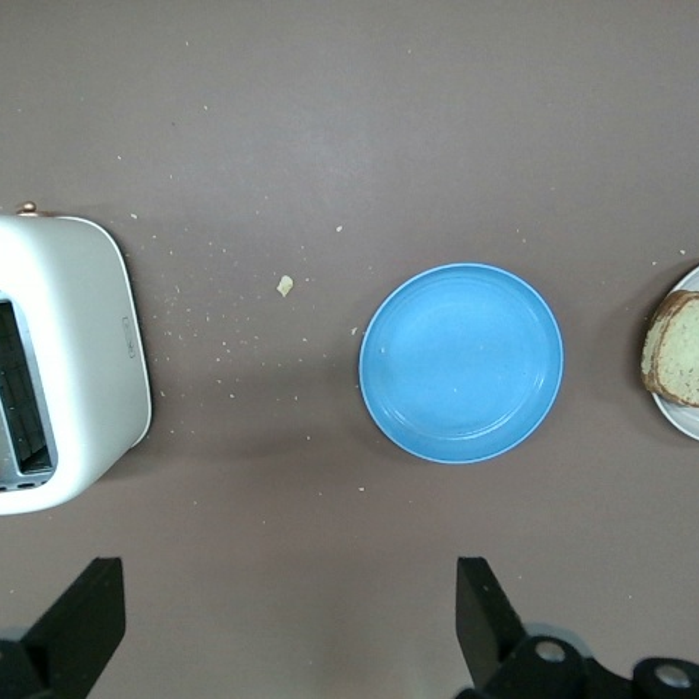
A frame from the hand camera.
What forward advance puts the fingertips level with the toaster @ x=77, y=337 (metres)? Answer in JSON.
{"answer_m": 0.261}

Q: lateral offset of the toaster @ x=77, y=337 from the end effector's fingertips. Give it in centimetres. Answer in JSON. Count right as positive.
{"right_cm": -17.7}

